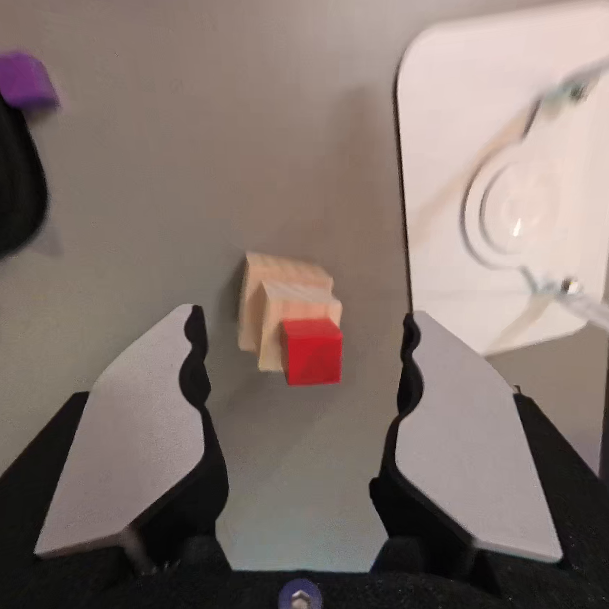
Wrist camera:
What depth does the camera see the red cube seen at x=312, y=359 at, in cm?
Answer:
About 17.2 centimeters.
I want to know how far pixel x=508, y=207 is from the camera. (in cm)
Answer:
About 28.1 centimeters.
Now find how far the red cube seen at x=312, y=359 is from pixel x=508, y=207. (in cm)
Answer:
About 20.1 centimeters.
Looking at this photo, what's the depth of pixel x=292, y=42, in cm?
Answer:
About 24.3 centimeters.
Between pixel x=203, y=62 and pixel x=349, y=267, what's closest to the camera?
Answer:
Pixel x=203, y=62.
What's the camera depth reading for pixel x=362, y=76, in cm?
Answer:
About 25.4 centimeters.
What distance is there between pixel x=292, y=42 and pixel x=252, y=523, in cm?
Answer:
About 36.1 centimeters.
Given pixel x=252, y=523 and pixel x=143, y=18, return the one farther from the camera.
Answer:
Pixel x=252, y=523.
